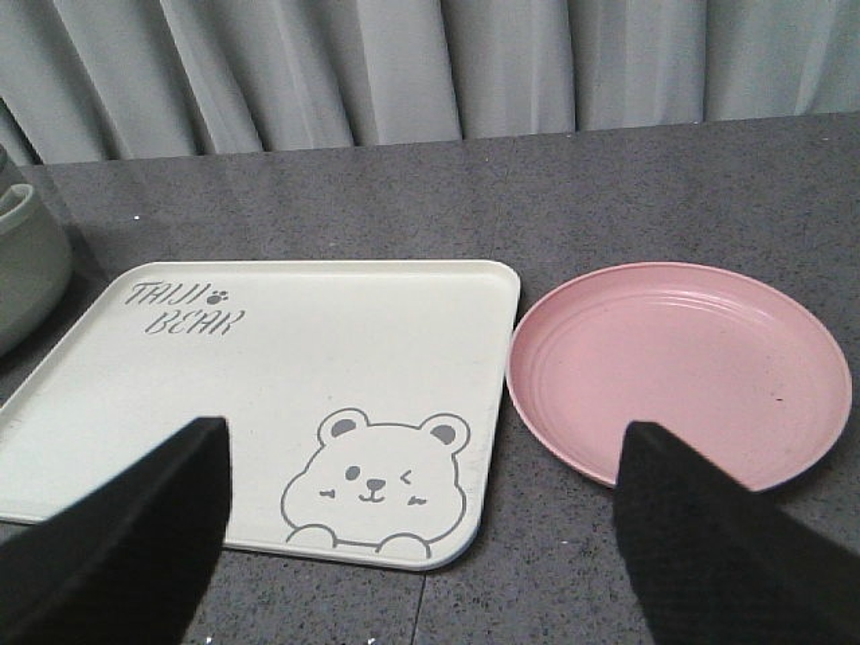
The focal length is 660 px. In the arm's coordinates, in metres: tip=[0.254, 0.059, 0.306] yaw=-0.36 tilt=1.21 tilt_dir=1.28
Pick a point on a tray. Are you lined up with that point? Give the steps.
Tray: at (354, 375)
Spot straight below the gripper: below the image
Error right in the image ≈ -0.098 m
Error up in the image ≈ 0.256 m
Image right, in the arm's axes = (cos(yaw), sin(yaw)) = (cos(-0.36), sin(-0.36)) = (0.936, -0.352)
Image up, in the arm's axes = (-sin(yaw), cos(yaw)) = (0.352, 0.936)
Move = error right × image right + error up × image up = -0.098 × (0.936, -0.352) + 0.256 × (0.352, 0.936) = (-0.002, 0.274) m
Goal = tip + move = (0.254, 0.059) + (-0.002, 0.274) = (0.252, 0.333) m
Length of the move = √((-0.002)² + 0.274²) = 0.274 m
Lined up (within 0.02 m)? 0.274 ≥ 0.02, so no
